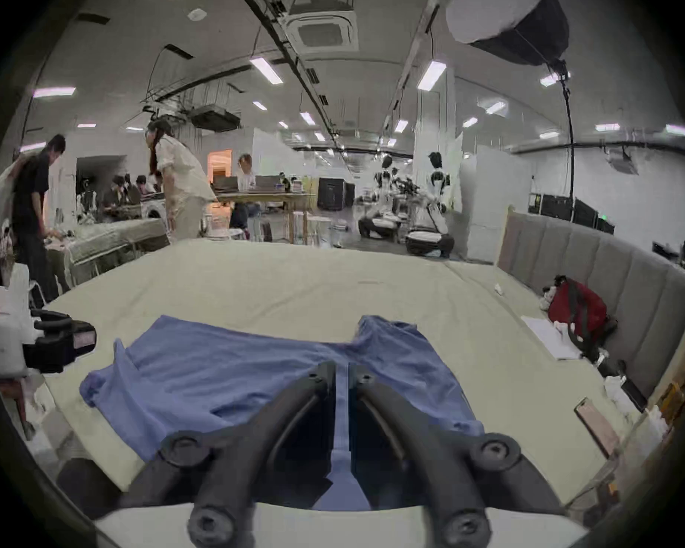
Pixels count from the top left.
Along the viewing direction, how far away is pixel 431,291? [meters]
0.683 meters
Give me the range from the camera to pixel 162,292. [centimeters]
50.6 centimeters
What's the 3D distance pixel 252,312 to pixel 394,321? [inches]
13.8 inches
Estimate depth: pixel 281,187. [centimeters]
200.2 centimeters
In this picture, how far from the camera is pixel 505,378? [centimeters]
30.5 centimeters
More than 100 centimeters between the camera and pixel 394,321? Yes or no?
no
